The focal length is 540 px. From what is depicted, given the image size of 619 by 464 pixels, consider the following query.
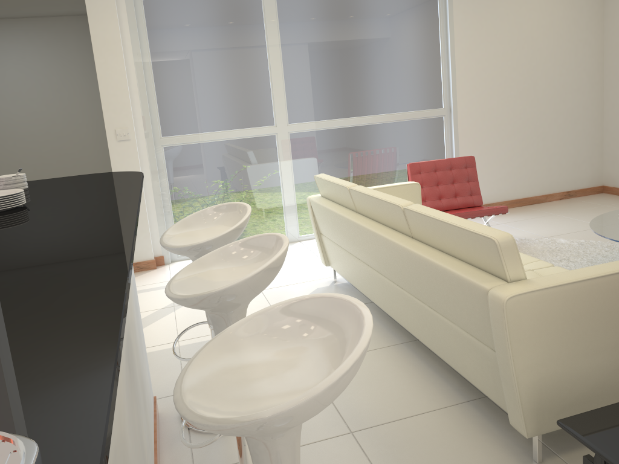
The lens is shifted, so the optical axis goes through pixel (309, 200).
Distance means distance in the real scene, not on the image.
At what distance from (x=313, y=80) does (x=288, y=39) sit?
0.48 m

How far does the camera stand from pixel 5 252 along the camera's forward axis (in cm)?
117

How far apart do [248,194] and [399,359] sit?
300cm

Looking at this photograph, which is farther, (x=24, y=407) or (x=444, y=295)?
(x=444, y=295)

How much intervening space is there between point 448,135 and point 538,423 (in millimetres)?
4513

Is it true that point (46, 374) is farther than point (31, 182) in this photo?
No

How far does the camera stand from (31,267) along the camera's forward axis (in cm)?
102

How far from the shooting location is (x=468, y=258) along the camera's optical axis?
7.40ft

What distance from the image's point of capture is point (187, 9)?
5193 mm

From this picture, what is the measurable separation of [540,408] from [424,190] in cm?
329

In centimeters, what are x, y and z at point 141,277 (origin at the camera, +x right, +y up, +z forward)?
(-160, -73, 508)

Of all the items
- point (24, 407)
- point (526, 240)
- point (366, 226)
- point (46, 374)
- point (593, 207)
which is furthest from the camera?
point (593, 207)

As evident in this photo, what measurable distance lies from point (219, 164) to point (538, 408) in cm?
409

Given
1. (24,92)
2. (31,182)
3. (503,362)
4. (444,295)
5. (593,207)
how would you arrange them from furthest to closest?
1. (24,92)
2. (593,207)
3. (31,182)
4. (444,295)
5. (503,362)

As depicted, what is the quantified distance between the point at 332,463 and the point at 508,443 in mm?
743

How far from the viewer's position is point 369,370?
294 centimetres

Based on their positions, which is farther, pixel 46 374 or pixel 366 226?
pixel 366 226

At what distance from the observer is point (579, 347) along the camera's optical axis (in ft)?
6.61

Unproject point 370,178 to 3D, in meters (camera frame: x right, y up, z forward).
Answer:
(0.69, 0.25, 5.99)

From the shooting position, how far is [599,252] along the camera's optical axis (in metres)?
4.51

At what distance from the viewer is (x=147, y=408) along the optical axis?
7.33ft

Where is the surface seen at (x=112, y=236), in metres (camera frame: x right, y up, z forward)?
(-0.45, -0.08, 1.23)

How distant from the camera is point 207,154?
5.45 m
